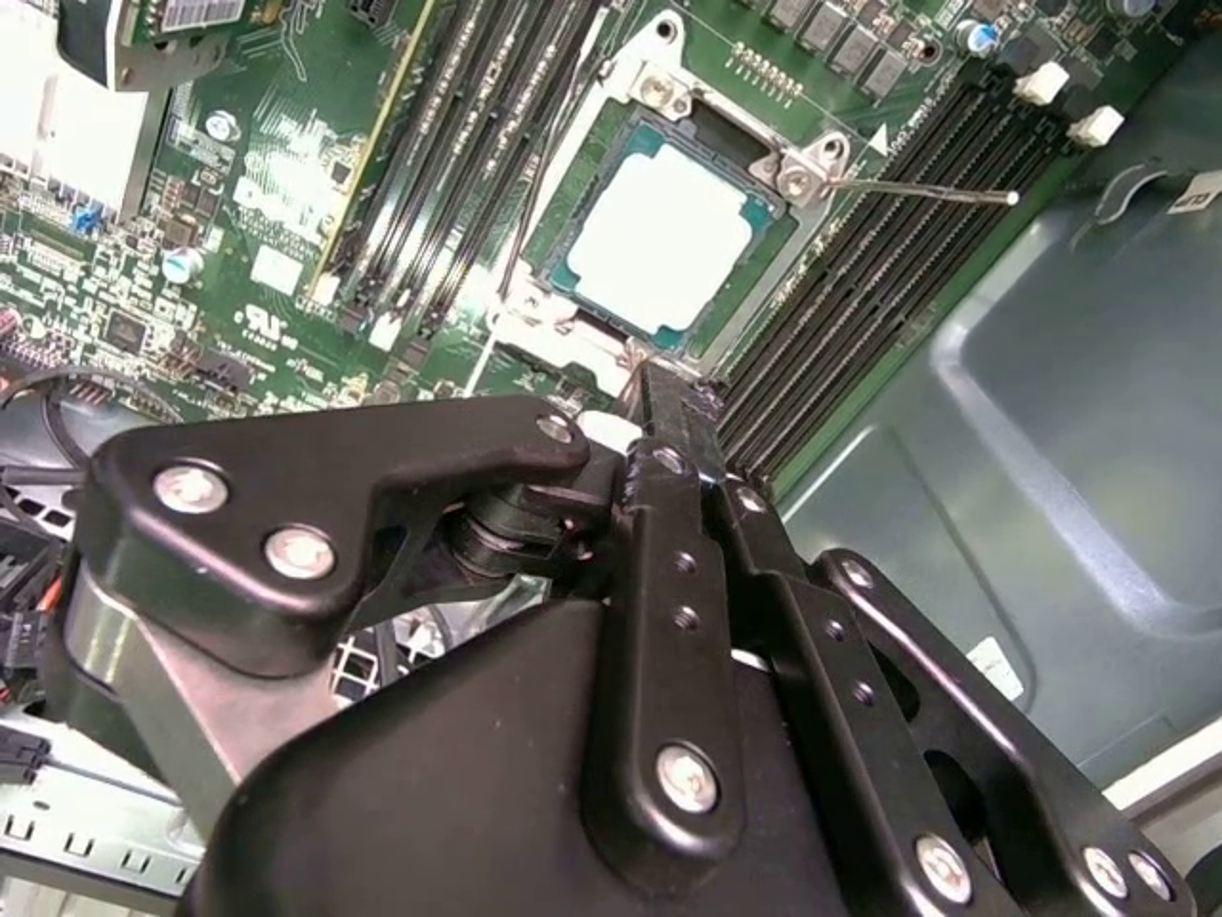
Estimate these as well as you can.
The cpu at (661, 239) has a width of 4 cm.
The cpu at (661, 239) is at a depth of 22 cm.
